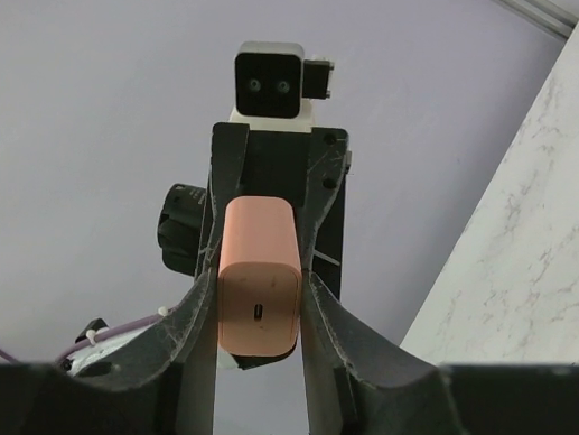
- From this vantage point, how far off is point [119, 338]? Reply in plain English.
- Around 41.5 cm.
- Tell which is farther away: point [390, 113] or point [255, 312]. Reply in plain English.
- Point [390, 113], it's more distant.
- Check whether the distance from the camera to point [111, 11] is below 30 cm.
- no
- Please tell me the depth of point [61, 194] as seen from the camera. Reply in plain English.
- Approximately 75.1 cm.
